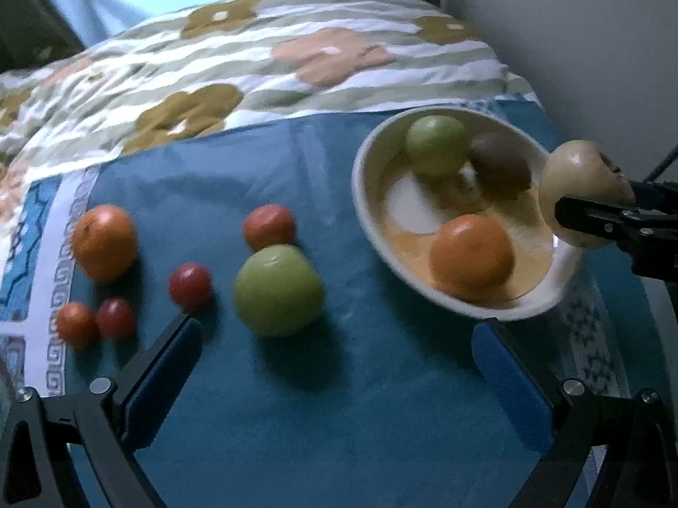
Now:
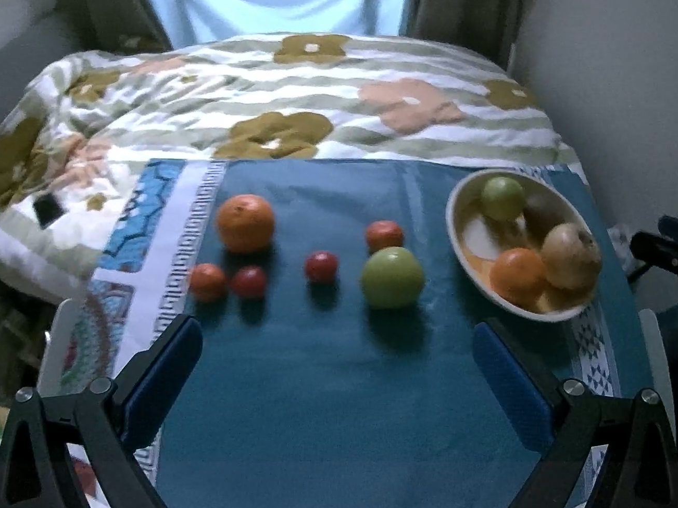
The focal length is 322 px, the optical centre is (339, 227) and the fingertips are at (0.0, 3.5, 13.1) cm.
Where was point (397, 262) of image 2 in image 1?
[276, 269]
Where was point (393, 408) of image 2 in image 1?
[314, 467]
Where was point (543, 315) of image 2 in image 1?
[508, 310]
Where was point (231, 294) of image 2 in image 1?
[103, 335]
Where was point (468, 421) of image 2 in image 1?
[421, 468]
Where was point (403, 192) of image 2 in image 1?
[299, 158]
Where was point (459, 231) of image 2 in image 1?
[376, 201]
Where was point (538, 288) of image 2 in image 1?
[501, 271]
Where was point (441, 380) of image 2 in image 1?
[373, 421]
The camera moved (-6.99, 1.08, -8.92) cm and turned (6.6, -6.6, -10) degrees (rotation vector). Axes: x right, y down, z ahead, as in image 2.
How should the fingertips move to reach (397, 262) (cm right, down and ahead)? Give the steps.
Match in image 1: (276, 269)
Lens distortion: small
With the camera's turn undone = (276, 269) rotated by (-6.6, 6.6, 10) degrees = (303, 298)
Parallax in x = 303 − 397 = -94 px
Pixels from centre = 303 − 339 = -36 px
Depth = (focal length × move right − pixels from centre × move ahead) ÷ parallax = (322 × (-6.99) − (-36) × (-8.92)) ÷ (-94) = (-2250.78 − 321.12) ÷ (-94) = -2571.9 ÷ (-94) = 27.4 cm
Right of the camera = (x − centre x) × depth ÷ focal length = (397 − 339) × 27.4 ÷ 322 = 4.9 cm
Down from the camera = (y − centre y) × depth ÷ focal length = (262 − 227) × 27.4 ÷ 322 = 3.0 cm
From the fingertips = (right, down, depth) − fingertips = (4.9, 3.0, 27.4) − (0.0, 3.5, 13.1) = (4.9, -0.5, 14.3) cm
Between the fingers? no
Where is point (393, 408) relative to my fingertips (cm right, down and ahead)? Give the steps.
Match in image 1: (314, 467)
Lens distortion: too large to triangulate
Depth by eye ≈ 23.0 cm
Right of the camera ≈ 4.5 cm
Down from the camera ≈ 14.8 cm
From the fingertips = (right, down, depth) − fingertips = (4.5, 14.8, 23.0) − (0.0, 3.5, 13.1) = (4.5, 11.3, 9.9) cm
Between the fingers? no
